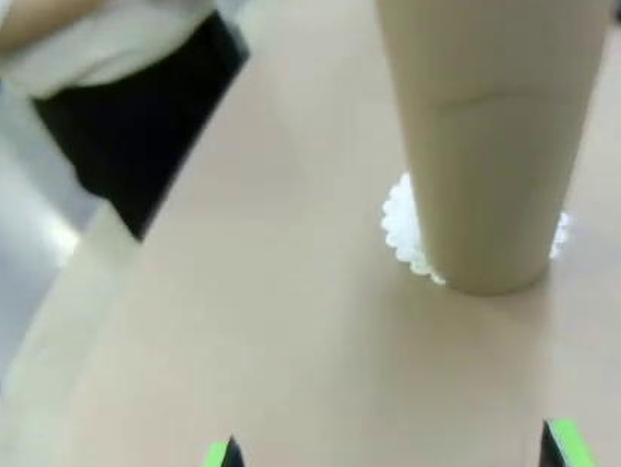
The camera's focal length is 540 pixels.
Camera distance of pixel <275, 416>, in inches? 9.0 inches or so.
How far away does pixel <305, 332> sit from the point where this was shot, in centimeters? Somewhere near 25.4 centimeters.
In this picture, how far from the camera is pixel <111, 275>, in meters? The camera is 1.577 meters from pixel <111, 275>.
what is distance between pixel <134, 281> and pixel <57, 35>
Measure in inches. 14.7 inches
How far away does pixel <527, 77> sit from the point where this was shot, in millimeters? Estimated at 146 millimeters.
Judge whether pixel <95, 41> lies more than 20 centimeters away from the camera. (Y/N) Y
